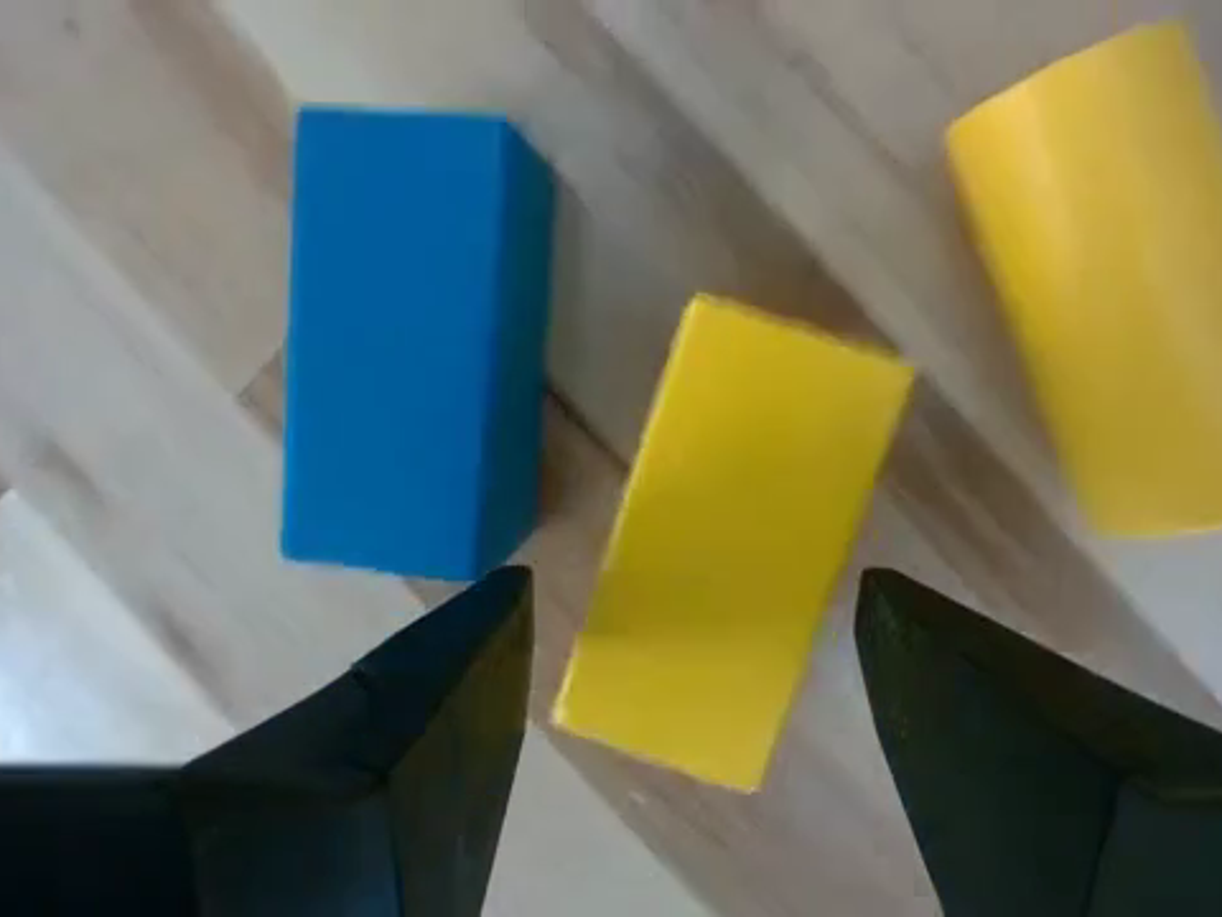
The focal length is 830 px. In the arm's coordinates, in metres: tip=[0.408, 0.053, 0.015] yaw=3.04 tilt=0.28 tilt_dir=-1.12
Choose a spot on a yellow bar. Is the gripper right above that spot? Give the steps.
Yellow bar: pixel (726, 533)
Where the gripper would land: (711, 610)
Error right in the image ≈ 0.003 m
Error up in the image ≈ 0.011 m
Image right, in the arm's axes = (cos(yaw), sin(yaw)) = (cos(3.04), sin(3.04)) = (-0.995, 0.101)
Image up, in the arm's axes = (-sin(yaw), cos(yaw)) = (-0.101, -0.995)
Move = error right × image right + error up × image up = 0.003 × (-0.995, 0.101) + 0.011 × (-0.101, -0.995) = (-0.004, -0.011) m
Goal = tip + move = (0.408, 0.053) + (-0.004, -0.011) = (0.404, 0.042) m
Distance to move = √((-0.004)² + (-0.011)²) = 0.012 m
Lined up (within 0.02 m)? 0.012 < 0.02, so yes
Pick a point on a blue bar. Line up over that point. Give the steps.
Blue bar: pixel (411, 375)
Where the gripper would land: (711, 610)
Error right in the image ≈ -0.038 m
Error up in the image ≈ 0.031 m
Image right, in the arm's axes = (cos(yaw), sin(yaw)) = (cos(3.04), sin(3.04)) = (-0.995, 0.101)
Image up, in the arm's axes = (-sin(yaw), cos(yaw)) = (-0.101, -0.995)
Move = error right × image right + error up × image up = -0.038 × (-0.995, 0.101) + 0.031 × (-0.101, -0.995) = (0.035, -0.035) m
Goal = tip + move = (0.408, 0.053) + (0.035, -0.035) = (0.443, 0.018) m
Distance to move = √(0.035² + (-0.035)²) = 0.049 m
Lined up already (within 0.02 m)? 0.049 ≥ 0.02, so no
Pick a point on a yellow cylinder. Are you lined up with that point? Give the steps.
Yellow cylinder: pixel (1139, 276)
Where the gripper would land: (711, 610)
Error right in the image ≈ 0.051 m
Error up in the image ≈ 0.042 m
Image right, in the arm's axes = (cos(yaw), sin(yaw)) = (cos(3.04), sin(3.04)) = (-0.995, 0.101)
Image up, in the arm's axes = (-sin(yaw), cos(yaw)) = (-0.101, -0.995)
Move = error right × image right + error up × image up = 0.051 × (-0.995, 0.101) + 0.042 × (-0.101, -0.995) = (-0.055, -0.037) m
Goal = tip + move = (0.408, 0.053) + (-0.055, -0.037) = (0.353, 0.016) m
Distance to move = √((-0.055)² + (-0.037)²) = 0.066 m
Lined up (within 0.02 m)? 0.066 ≥ 0.02, so no
